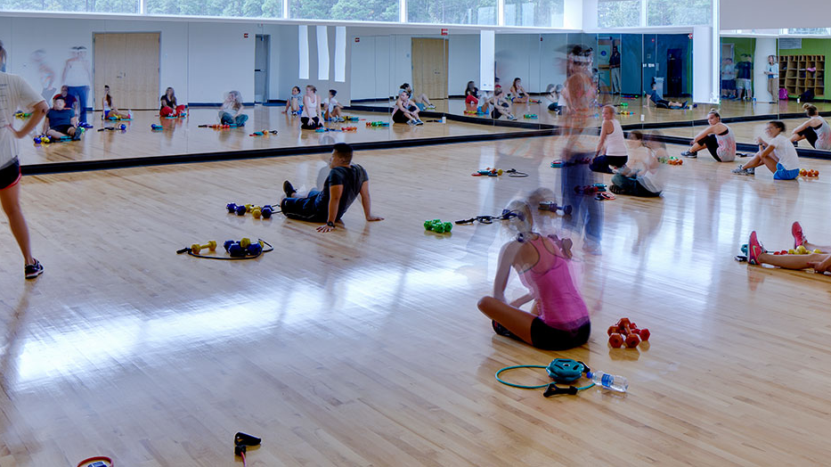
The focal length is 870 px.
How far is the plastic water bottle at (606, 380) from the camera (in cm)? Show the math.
Edge pixels: (588, 374), (628, 385)
Actual size: about 19.1 cm
Size in pixels = sqrt((628 - 588)^2 + (385 - 374)^2) = 41 px
Distance = focal length * actual size / size in pixels = 870 * 19.1 / 41 = 405.3 cm
